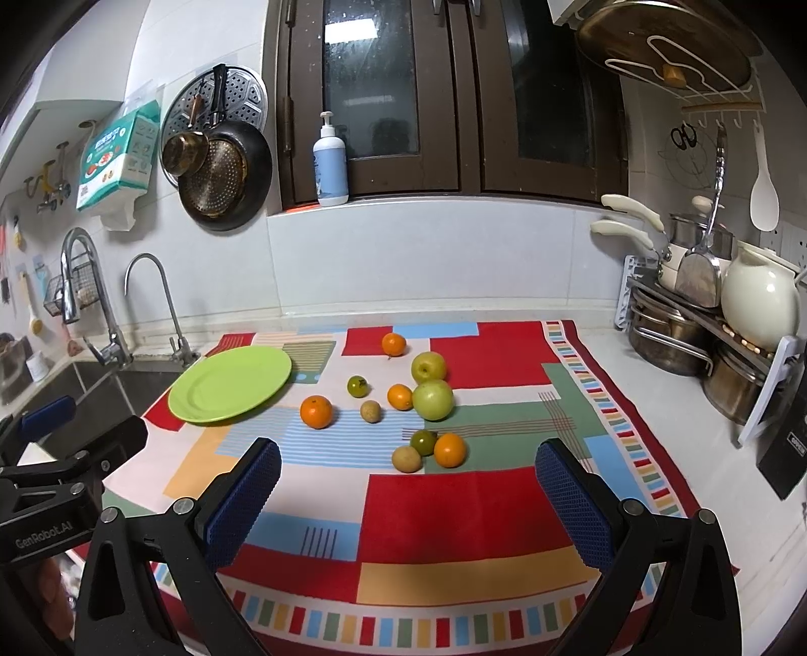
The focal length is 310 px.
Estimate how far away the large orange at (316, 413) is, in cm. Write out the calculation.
Real size: about 4.0 cm
Opposite edges: (316, 395), (316, 428)
Size in the image = 428 - 395 = 33 px
Depth = focal length * real size / size in the image = 310 * 4.0 / 33 = 37.6 cm
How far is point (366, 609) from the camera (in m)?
0.171
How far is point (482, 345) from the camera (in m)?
0.529
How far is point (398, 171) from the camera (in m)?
0.545
